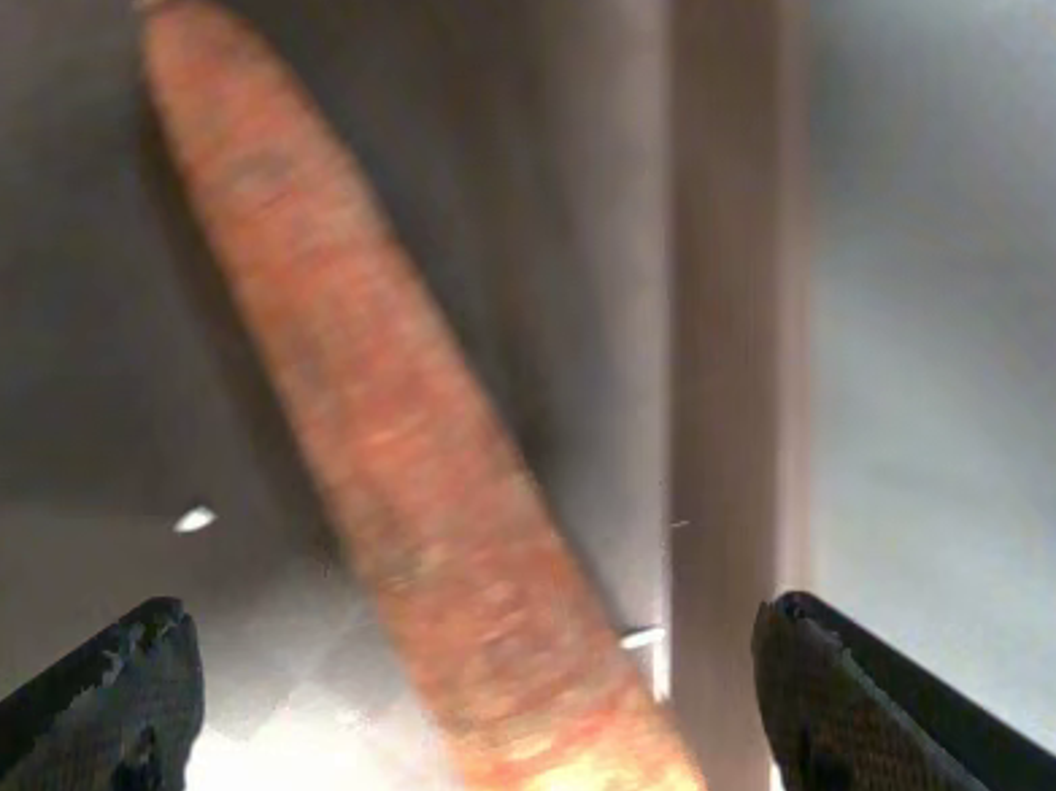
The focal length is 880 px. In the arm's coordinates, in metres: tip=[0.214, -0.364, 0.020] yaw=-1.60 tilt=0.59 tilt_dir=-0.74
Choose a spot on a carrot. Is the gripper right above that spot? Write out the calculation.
Carrot: pixel (563, 746)
Going straight down, the gripper lands at: (450, 633)
Gap right in the picture ≈ 0.012 m
Gap up in the picture ≈ -0.014 m
Picture right, in the arm's axes = (cos(yaw), sin(yaw)) = (cos(-1.60), sin(-1.60)) = (-0.029, -1.000)
Picture up, in the arm's axes = (-sin(yaw), cos(yaw)) = (1.000, -0.029)
Move = gap right × picture right + gap up × picture up = 0.012 × (-0.029, -1.000) + (-0.014) × (1.000, -0.029) = (-0.014, -0.012) m
Target = tip + move = (0.214, -0.364) + (-0.014, -0.012) = (0.200, -0.376) m
Length of the move = √((-0.014)² + (-0.012)²) = 0.018 m
Lined up (within 0.02 m)? 0.018 < 0.02, so yes
